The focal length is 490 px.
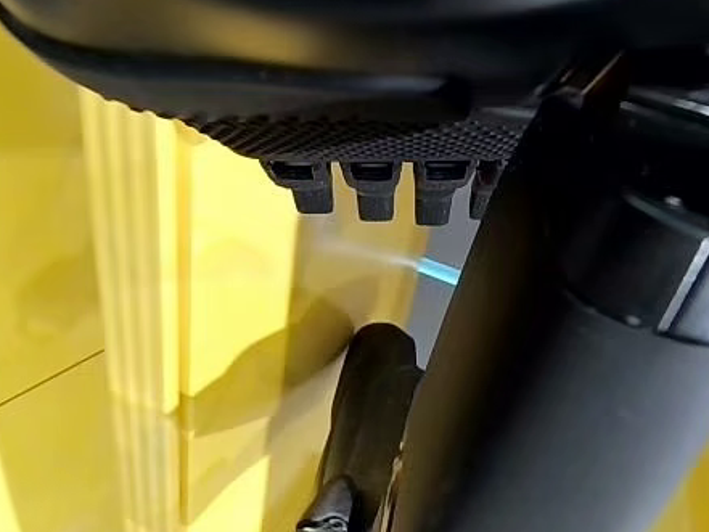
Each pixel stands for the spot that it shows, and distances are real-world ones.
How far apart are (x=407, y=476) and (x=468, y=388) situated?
0.03 meters

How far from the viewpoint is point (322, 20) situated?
0.05 meters

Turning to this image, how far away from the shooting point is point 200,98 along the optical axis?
6.9 cm

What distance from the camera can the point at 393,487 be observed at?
0.10 meters

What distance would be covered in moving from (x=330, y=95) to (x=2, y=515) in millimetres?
927

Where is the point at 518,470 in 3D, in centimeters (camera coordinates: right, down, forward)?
(2.4, 3.0, 7.1)

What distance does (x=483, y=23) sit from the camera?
0.05 meters

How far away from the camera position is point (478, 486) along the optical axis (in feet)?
0.25

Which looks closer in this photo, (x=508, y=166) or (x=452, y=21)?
(x=452, y=21)

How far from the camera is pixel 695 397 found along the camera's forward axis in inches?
2.32

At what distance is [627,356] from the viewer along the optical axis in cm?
5.7

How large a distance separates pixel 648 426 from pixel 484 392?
0.02m

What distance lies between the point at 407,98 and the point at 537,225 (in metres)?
0.02

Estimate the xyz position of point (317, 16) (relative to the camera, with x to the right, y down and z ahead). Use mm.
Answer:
(-4, -26, 52)

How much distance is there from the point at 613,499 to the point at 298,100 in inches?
2.83

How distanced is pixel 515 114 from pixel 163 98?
0.05 metres

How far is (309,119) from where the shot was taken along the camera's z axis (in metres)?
0.07

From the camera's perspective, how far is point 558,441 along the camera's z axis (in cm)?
6.6

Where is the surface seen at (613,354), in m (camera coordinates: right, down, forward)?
(0.032, 0.011, 0.058)

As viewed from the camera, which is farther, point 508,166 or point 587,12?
point 508,166
